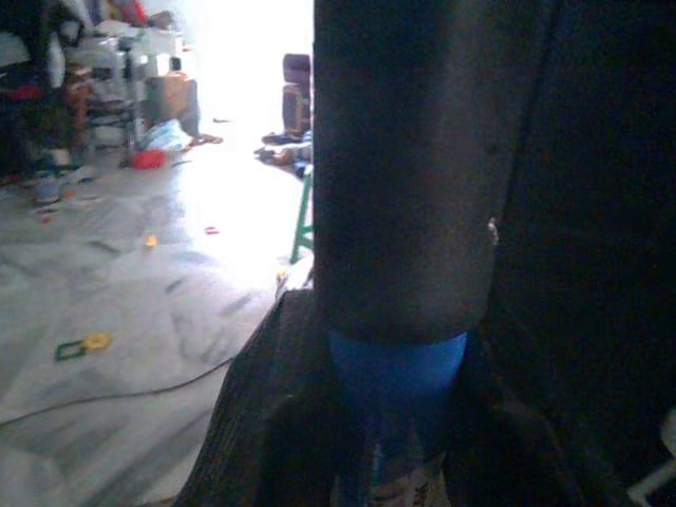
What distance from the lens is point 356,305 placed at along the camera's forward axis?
60mm

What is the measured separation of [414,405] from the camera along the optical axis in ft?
0.213

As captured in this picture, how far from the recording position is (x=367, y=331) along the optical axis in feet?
0.199

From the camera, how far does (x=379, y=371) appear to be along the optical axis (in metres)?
0.063

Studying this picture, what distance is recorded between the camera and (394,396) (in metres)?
0.064

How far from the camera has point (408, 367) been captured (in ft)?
0.204

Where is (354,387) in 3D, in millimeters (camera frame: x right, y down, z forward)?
(2, 21, 65)

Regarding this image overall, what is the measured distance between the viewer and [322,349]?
67 millimetres

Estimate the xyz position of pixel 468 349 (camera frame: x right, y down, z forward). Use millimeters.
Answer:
(20, 16, 67)

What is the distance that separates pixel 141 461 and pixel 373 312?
111.4 cm

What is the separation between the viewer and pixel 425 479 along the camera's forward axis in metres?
0.073

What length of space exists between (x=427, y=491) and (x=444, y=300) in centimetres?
3.8

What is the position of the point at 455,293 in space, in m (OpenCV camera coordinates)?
(0.016, 0.006, 0.059)

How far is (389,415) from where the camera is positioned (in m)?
0.066
